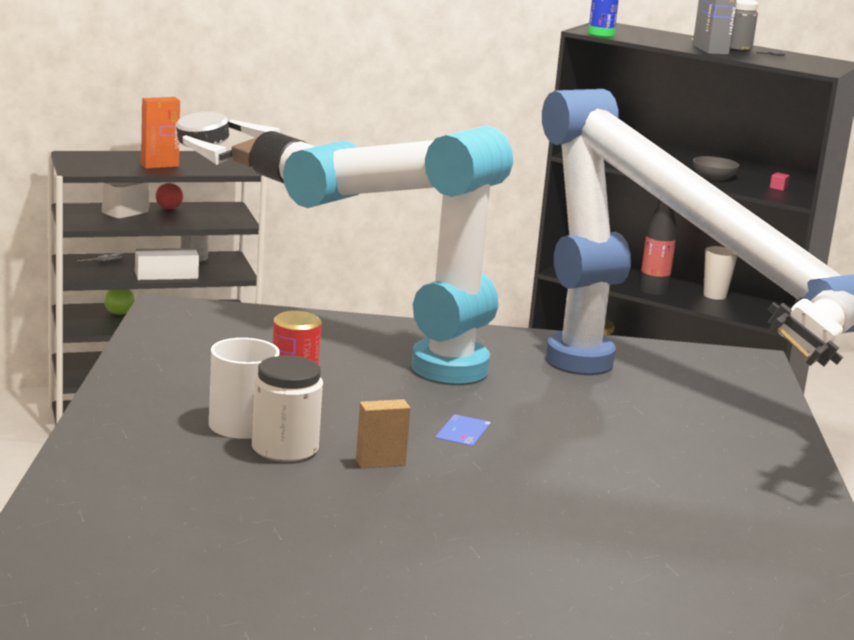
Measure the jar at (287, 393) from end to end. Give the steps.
Physical size: about 13.8 cm
Edge pixels: (284, 461), (289, 356)
Size in pixels = sqrt((289 - 284)^2 + (461 - 356)^2) = 105 px
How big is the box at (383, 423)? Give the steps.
Physical size: about 8.9 cm
Edge pixels: (380, 466), (385, 400)
Size in pixels = sqrt((385 - 380)^2 + (466 - 400)^2) = 66 px
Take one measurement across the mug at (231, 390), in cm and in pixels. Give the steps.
Physical size: about 13.8 cm
Edge pixels: (218, 433), (249, 338)
Size in pixels = sqrt((249 - 218)^2 + (433 - 338)^2) = 100 px
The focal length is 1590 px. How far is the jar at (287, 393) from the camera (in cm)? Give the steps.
Distance from the camera = focal length * physical size / size in pixels = 1590 * 13.8 / 105 = 209.0 cm
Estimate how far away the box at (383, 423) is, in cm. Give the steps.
Distance from the camera = focal length * physical size / size in pixels = 1590 * 8.9 / 66 = 214.4 cm
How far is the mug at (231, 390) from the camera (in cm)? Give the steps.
Distance from the camera = focal length * physical size / size in pixels = 1590 * 13.8 / 100 = 219.4 cm
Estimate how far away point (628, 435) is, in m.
2.222
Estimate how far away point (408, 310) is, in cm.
471.3
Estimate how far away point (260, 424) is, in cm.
204.5
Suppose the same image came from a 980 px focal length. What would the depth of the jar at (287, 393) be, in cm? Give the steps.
Distance from the camera = focal length * physical size / size in pixels = 980 * 13.8 / 105 = 128.8 cm
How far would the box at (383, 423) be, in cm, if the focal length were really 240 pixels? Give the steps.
Distance from the camera = focal length * physical size / size in pixels = 240 * 8.9 / 66 = 32.4 cm
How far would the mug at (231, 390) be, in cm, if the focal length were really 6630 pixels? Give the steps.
Distance from the camera = focal length * physical size / size in pixels = 6630 * 13.8 / 100 = 914.9 cm
